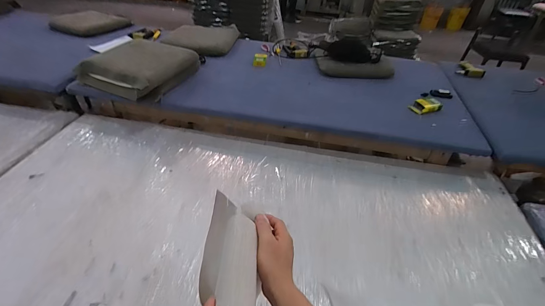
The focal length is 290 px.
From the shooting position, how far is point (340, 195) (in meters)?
1.149

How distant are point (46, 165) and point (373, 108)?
60.78 inches

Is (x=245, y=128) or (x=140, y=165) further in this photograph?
(x=245, y=128)

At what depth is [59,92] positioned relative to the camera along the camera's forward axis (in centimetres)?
146.1

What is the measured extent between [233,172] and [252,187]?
11.9 cm

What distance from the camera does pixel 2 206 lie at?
1.009 metres

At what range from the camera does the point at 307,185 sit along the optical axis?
1183 mm

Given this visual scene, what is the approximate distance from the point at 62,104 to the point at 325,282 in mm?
1512

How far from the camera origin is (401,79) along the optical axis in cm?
164.1

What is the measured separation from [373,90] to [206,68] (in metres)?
0.958

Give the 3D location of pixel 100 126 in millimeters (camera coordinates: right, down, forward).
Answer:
(-854, -132, 1446)

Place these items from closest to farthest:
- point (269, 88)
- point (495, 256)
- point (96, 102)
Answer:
1. point (495, 256)
2. point (96, 102)
3. point (269, 88)

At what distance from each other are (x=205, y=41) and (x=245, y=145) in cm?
90.1

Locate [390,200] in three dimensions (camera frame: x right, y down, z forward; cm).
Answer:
(46.3, 18.7, 114.0)

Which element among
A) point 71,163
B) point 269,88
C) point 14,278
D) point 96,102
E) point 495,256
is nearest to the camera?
point 14,278

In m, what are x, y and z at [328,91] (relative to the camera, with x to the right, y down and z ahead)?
(0.326, -0.355, 1.693)

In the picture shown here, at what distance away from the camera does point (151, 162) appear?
48.80 inches

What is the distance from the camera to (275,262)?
462mm

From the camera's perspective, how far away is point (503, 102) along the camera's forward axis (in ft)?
5.365

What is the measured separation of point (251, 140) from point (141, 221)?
62.0 cm

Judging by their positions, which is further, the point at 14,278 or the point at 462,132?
the point at 462,132

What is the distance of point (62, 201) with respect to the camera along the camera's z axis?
1.059 metres
